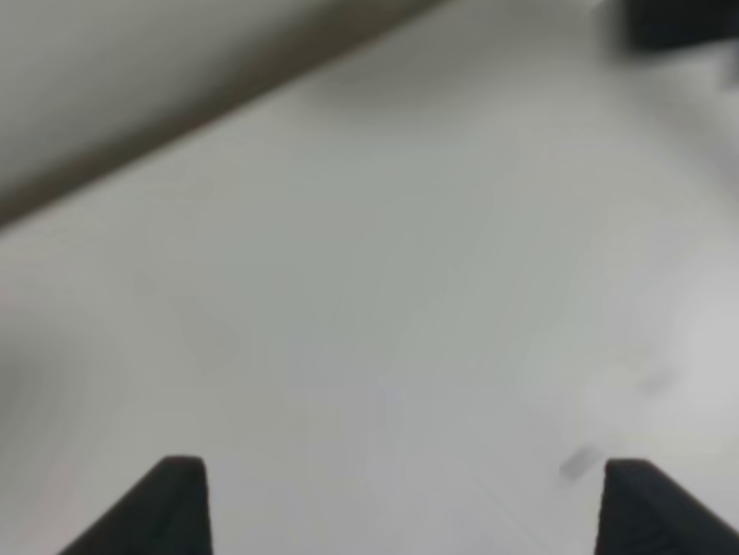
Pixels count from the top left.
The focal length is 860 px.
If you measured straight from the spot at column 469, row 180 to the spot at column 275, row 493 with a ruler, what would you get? Around 17.9 centimeters, point to point.
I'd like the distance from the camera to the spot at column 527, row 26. Close to 46.7 centimeters.
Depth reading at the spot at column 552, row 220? 39.4 centimeters.
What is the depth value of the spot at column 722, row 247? 44.5 centimeters.
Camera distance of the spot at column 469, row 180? Maybe 38.3 centimeters.
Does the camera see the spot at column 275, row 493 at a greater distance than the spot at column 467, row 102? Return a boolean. False
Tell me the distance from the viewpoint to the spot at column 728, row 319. 41.4 centimeters, roughly.
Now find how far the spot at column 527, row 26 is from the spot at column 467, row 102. That's roughly 8.6 centimeters.
